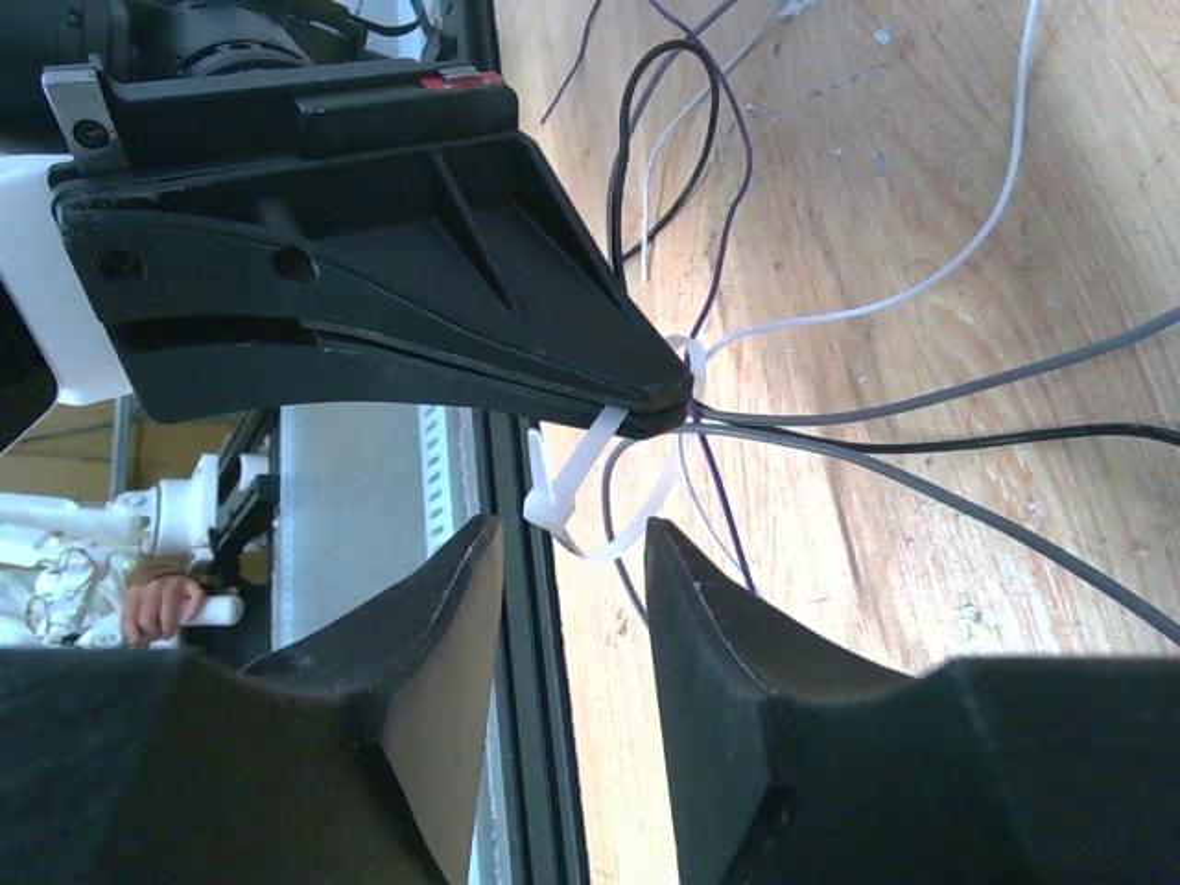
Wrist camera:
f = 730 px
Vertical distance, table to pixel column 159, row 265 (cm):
18
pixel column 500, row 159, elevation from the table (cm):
11
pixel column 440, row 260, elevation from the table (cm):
12
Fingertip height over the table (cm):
10
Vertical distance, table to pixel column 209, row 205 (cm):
17
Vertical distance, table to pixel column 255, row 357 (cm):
16
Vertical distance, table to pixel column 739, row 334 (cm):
0
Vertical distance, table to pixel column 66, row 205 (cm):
19
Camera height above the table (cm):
19
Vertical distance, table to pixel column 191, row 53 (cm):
17
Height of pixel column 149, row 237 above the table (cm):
18
